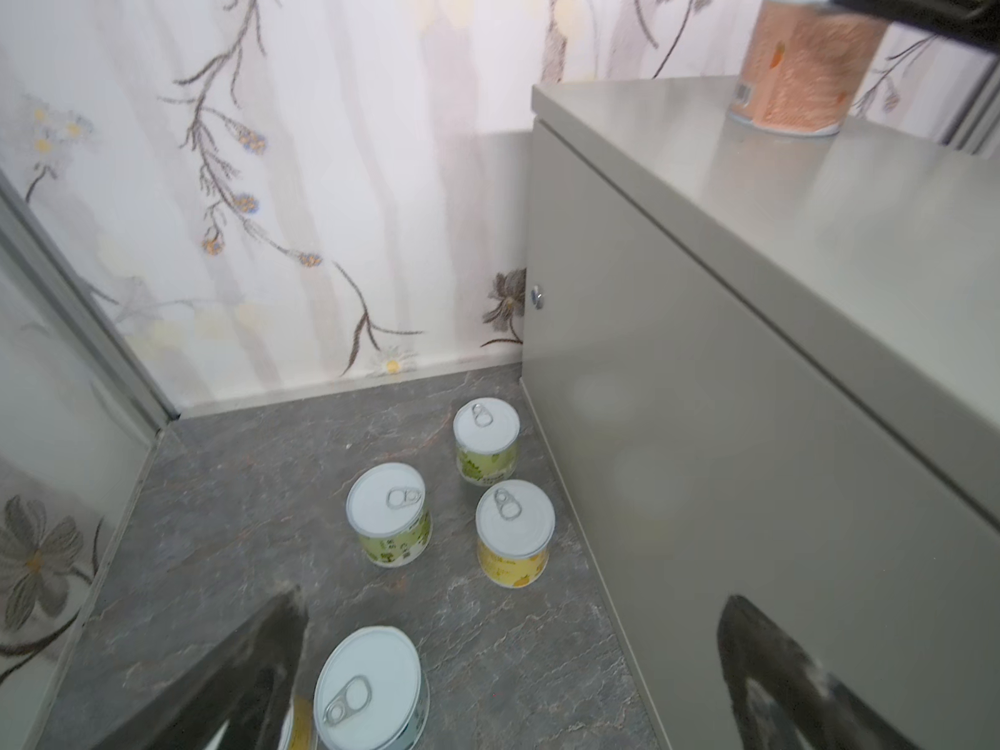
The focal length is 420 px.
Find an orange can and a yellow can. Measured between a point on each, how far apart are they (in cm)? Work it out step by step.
Orange can: pixel (813, 48), depth: about 24.5 cm
Yellow can: pixel (517, 519), depth: about 39.6 cm
Difference across the image: about 35.3 cm
Depth difference = 39.6 - 24.5 = 15.1 cm
Total distance = sqrt(difference across the image^2 + depth difference^2) = sqrt(35.3^2 + 15.1^2) = 38.4 cm
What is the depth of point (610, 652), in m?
0.373
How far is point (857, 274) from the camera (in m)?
0.152
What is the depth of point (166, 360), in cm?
54.1
